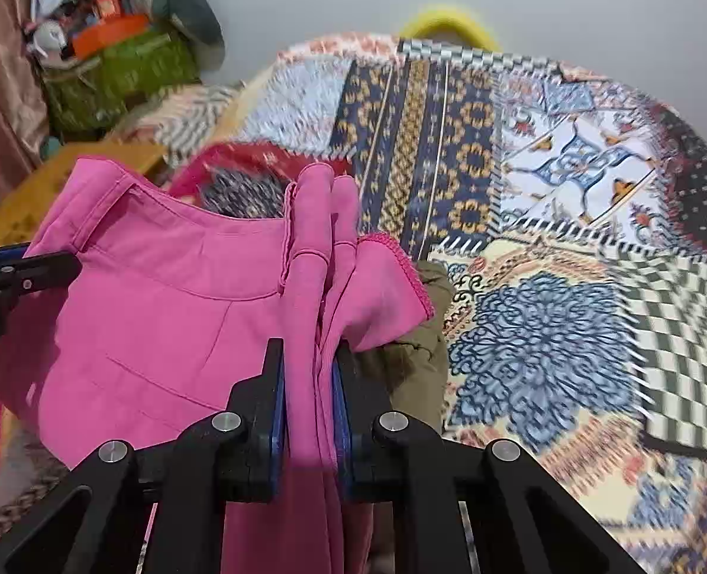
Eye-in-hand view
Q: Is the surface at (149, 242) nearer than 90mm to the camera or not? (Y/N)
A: N
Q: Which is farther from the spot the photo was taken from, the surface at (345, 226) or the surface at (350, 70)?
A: The surface at (350, 70)
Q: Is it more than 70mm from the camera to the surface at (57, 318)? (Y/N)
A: Y
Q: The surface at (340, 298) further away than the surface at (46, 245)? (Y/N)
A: N
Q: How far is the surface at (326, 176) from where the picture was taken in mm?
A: 153mm
